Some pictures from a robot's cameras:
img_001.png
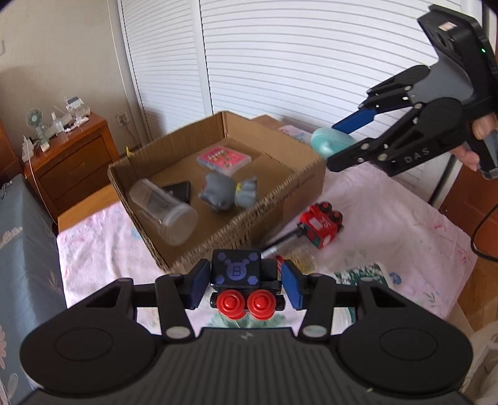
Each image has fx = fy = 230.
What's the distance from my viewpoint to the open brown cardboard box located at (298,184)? around 275 mm
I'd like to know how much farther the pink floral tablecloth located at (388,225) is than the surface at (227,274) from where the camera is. around 147 mm
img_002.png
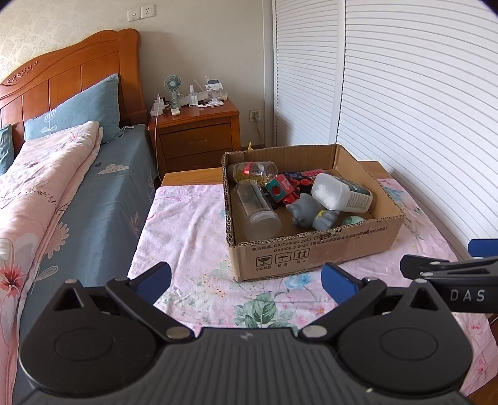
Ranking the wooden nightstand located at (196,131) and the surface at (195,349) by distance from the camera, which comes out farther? the wooden nightstand located at (196,131)
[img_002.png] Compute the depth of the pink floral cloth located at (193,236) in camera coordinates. around 375 mm
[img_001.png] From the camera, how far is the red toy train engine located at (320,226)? around 279 mm
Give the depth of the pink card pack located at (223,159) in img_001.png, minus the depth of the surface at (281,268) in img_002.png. 92 mm
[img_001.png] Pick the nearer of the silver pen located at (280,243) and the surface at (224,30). the silver pen located at (280,243)
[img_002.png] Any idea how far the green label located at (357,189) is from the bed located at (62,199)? around 832 mm
